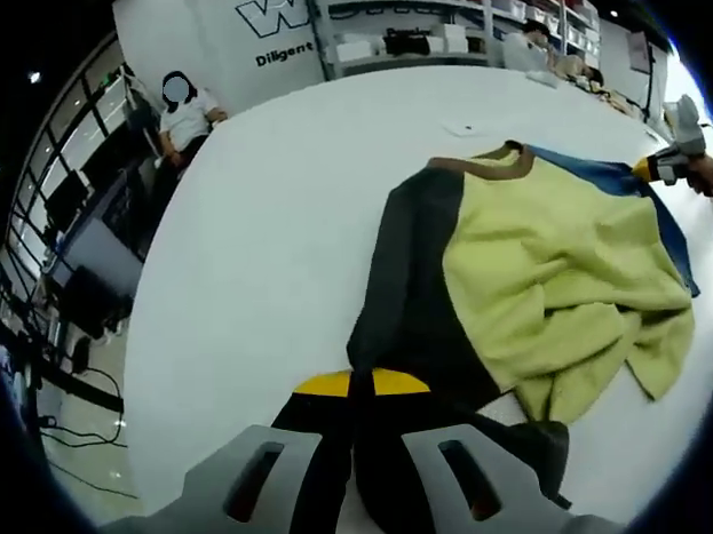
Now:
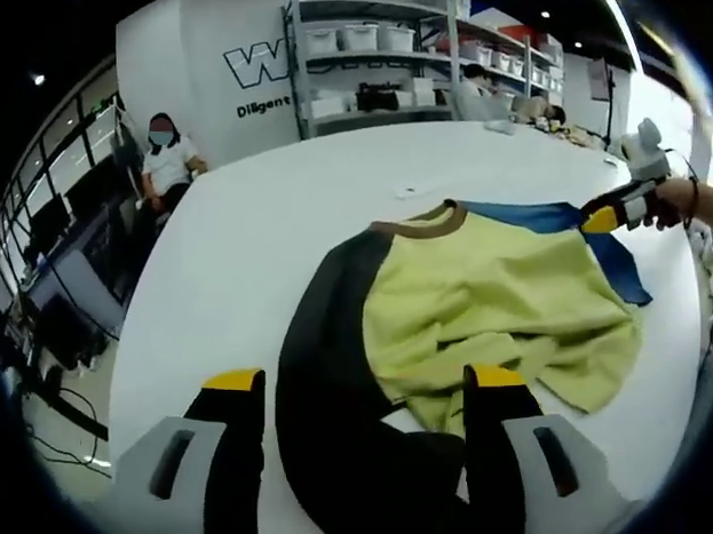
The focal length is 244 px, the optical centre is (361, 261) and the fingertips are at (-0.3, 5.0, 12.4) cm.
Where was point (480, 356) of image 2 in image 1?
[592, 332]
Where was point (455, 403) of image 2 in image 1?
[562, 386]
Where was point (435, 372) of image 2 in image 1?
[554, 350]
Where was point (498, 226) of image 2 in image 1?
[568, 177]
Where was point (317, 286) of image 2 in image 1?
[389, 234]
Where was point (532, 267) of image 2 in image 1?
[614, 229]
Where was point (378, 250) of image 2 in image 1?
[452, 188]
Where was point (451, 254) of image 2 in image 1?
[528, 199]
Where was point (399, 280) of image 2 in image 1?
[481, 225]
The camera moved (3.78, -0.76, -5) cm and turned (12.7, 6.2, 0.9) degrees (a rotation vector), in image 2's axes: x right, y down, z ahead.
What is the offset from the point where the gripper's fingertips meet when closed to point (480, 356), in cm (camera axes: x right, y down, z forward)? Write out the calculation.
In image 1: (592, 332)
Lens distortion: too large to triangulate
Depth by eye: about 13.7 cm
Right of the camera: about 7.7 cm
Down from the camera: about 6.2 cm
From the fingertips = (right, down, depth) - fingertips = (7.7, 6.2, 13.7) - (-0.3, 5.0, 12.4) = (8.0, 1.2, 1.3) cm
Between the fingers? no
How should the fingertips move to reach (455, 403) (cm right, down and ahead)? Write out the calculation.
In image 1: (562, 386)
Lens distortion: too large to triangulate
Depth by eye: about 13.2 cm
Right of the camera: about 6.2 cm
Down from the camera: about 9.4 cm
From the fingertips = (right, down, depth) - fingertips = (6.2, 9.4, 13.2) - (-0.3, 5.0, 12.4) = (6.5, 4.4, 0.8) cm
Between the fingers? no
